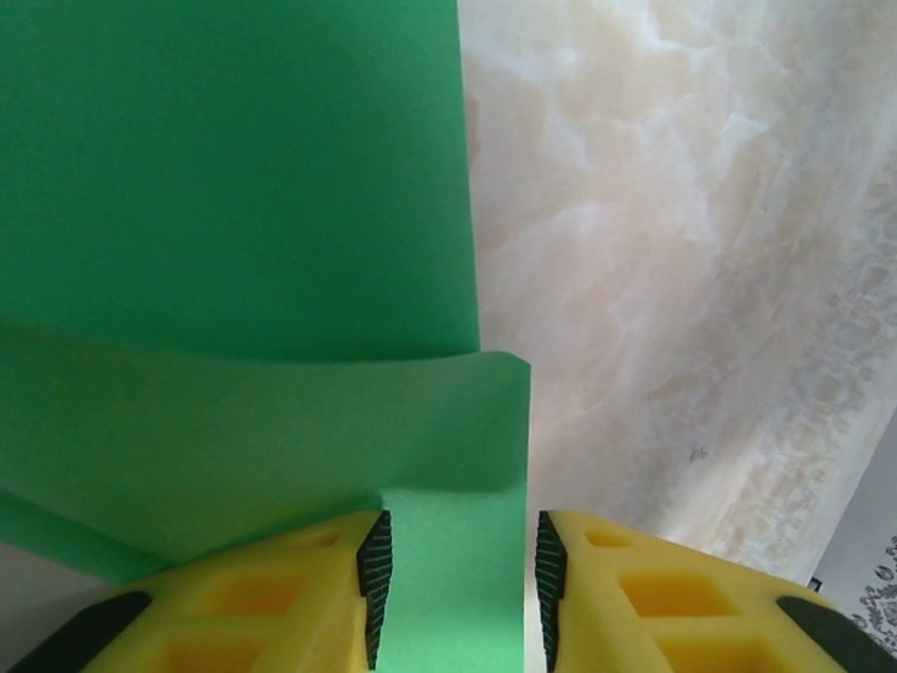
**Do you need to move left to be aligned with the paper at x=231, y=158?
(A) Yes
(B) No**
A

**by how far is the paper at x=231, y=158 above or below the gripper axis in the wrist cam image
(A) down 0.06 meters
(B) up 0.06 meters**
B

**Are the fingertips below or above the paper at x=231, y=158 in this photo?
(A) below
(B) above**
A

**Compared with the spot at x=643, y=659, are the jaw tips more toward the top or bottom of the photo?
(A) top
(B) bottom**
A

